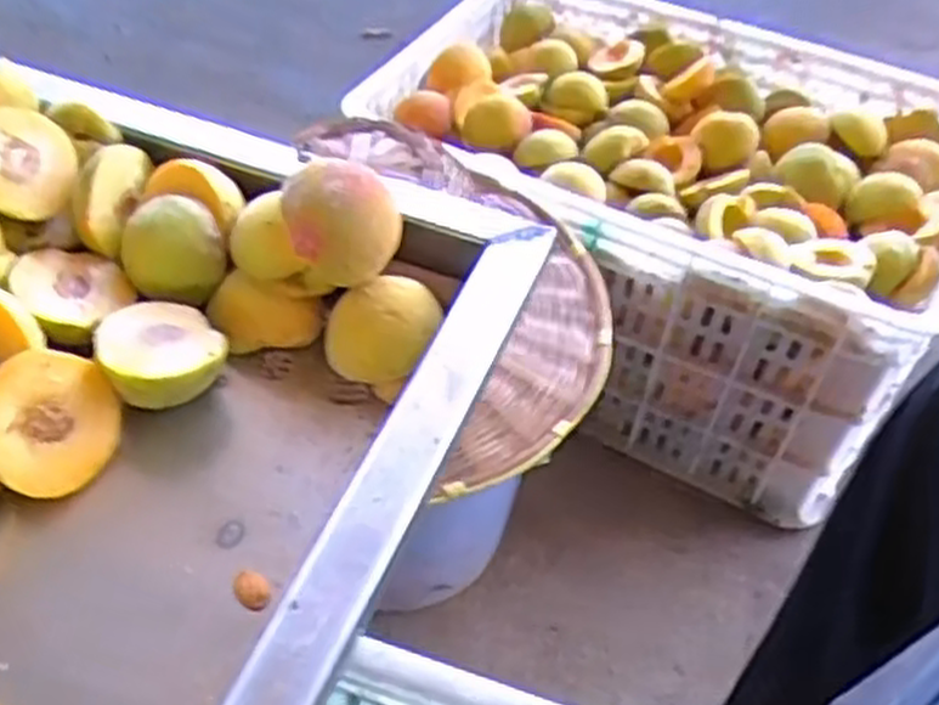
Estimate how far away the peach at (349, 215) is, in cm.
46.1
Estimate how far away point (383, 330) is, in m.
0.454
